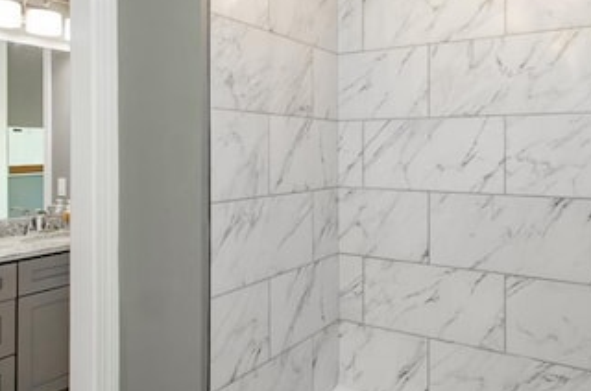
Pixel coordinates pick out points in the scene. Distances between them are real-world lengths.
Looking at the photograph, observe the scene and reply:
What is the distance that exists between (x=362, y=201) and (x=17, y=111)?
94.9 inches

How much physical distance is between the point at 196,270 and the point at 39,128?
2381 millimetres

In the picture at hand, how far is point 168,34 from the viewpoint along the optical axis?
5.18 ft

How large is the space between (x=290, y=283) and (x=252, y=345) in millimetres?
277

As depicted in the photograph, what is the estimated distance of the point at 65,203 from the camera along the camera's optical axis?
3577 mm

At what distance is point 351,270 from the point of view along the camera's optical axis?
7.36 feet

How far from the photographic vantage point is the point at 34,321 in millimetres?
2944

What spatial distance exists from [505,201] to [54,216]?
9.53ft

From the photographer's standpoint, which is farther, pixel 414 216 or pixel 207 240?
pixel 414 216

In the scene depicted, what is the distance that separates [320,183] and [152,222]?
2.38 ft

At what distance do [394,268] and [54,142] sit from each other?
2.56 m

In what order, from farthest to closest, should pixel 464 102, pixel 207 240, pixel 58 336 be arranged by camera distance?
pixel 58 336, pixel 464 102, pixel 207 240

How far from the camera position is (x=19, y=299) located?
286 centimetres

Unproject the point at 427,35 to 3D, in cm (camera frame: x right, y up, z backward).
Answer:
(54, 65, -195)

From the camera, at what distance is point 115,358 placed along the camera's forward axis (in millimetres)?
1785

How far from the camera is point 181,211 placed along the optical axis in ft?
5.27

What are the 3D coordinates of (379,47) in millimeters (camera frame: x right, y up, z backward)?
(366, 644, -2076)

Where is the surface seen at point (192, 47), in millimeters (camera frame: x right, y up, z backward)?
(-311, 464, -1535)

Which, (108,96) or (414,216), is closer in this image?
(108,96)

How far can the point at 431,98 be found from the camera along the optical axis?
1.96m

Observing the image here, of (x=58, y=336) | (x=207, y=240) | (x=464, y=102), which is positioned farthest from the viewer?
(x=58, y=336)

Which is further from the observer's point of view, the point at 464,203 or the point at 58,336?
the point at 58,336

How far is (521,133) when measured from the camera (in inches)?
69.6
